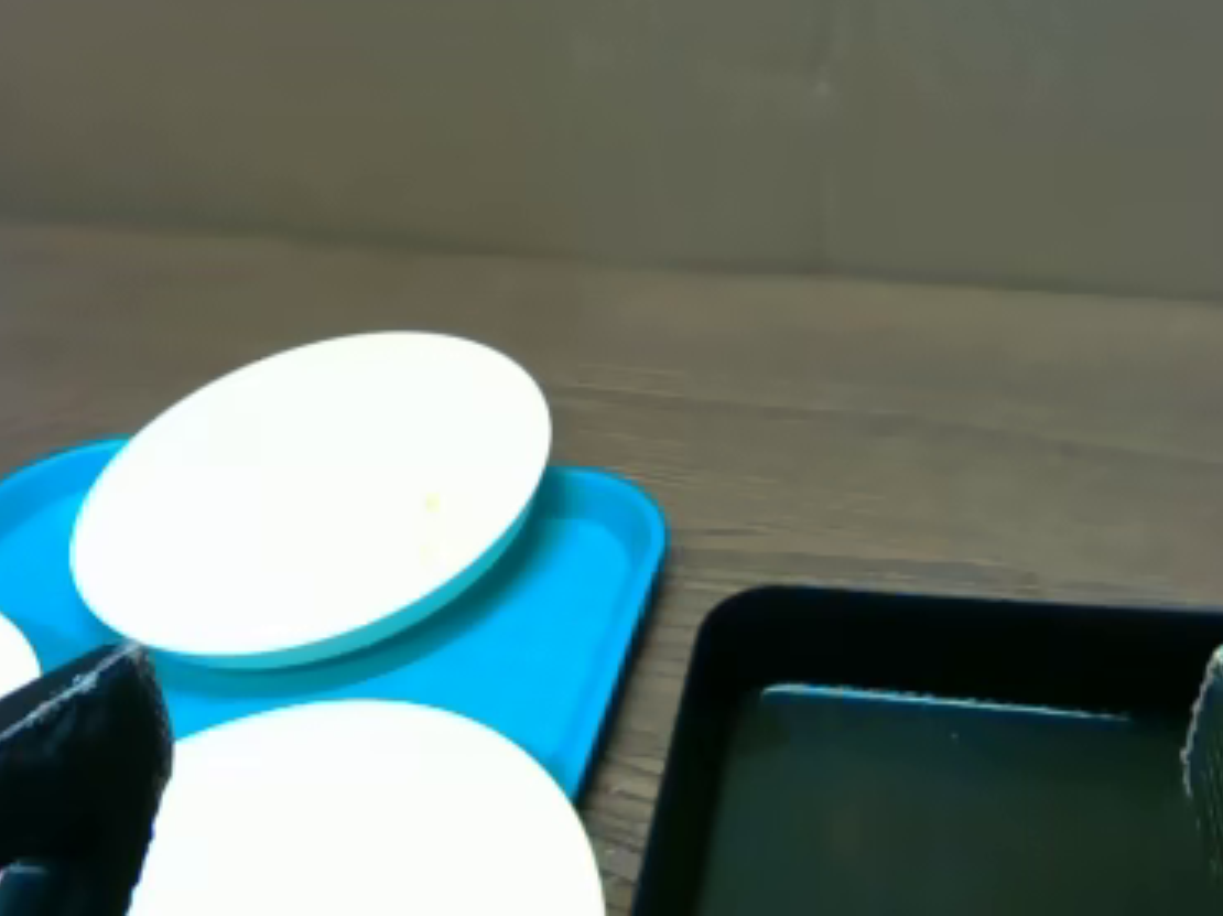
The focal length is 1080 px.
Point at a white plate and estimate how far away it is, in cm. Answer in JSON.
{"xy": [305, 507], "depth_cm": 44.0}
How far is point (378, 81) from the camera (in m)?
0.697
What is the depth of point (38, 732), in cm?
7.7
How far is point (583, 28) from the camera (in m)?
0.630
